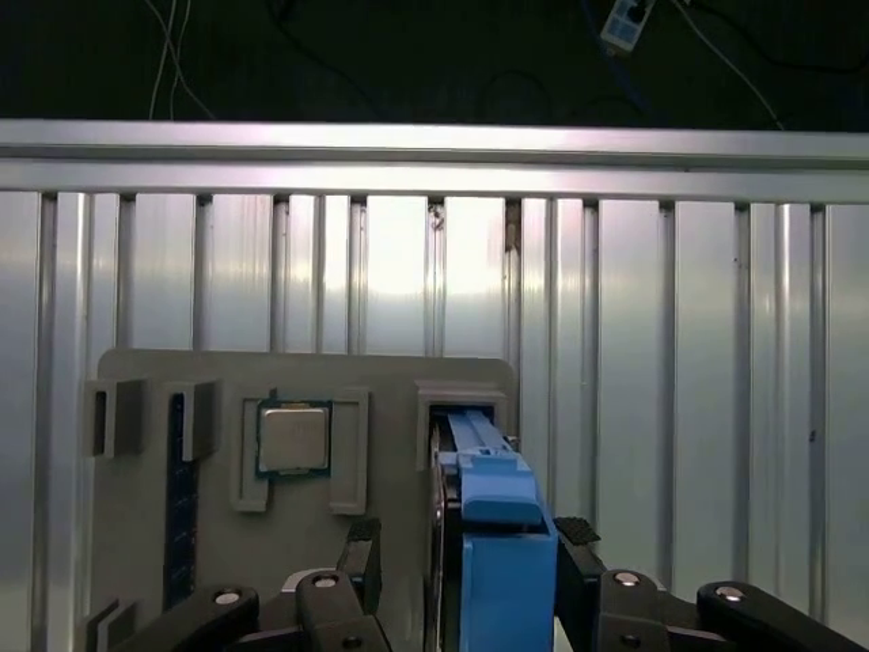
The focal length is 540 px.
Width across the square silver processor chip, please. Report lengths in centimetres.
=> 3.2
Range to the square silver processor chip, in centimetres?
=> 25.7
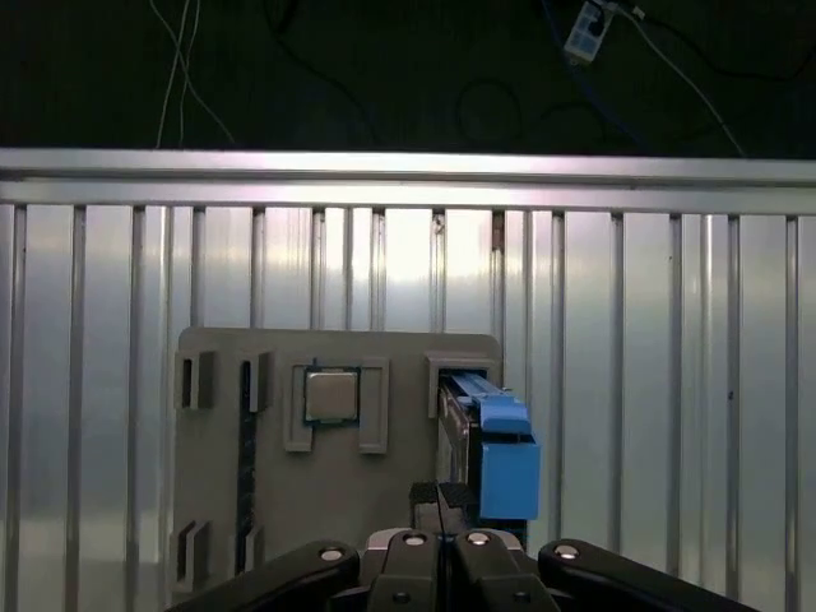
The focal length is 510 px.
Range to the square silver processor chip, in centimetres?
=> 31.6
